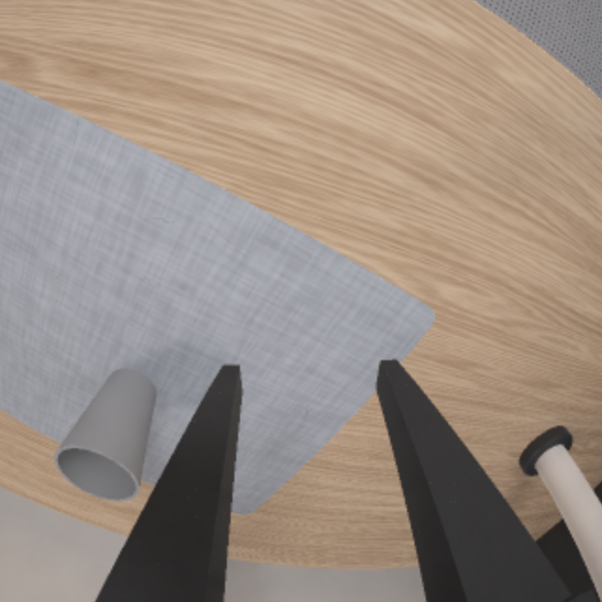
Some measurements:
From the camera, the point at (0, 231) is more distant than the point at (147, 53) by 4.6 cm.
From the camera, the point at (501, 406) is more distant than the cup at pixel (113, 437) by 14.6 cm.
From the camera, the point at (475, 349) is more distant than the point at (212, 254) by 6.5 cm.
